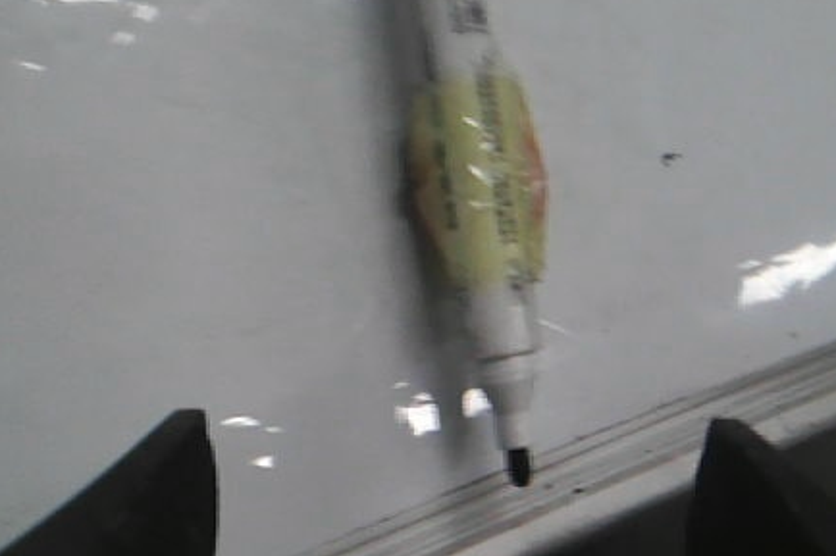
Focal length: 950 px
* **offset from gripper axis to the marker:** 5 mm to the right / 17 mm up
* **camera-to-marker distance:** 184 mm
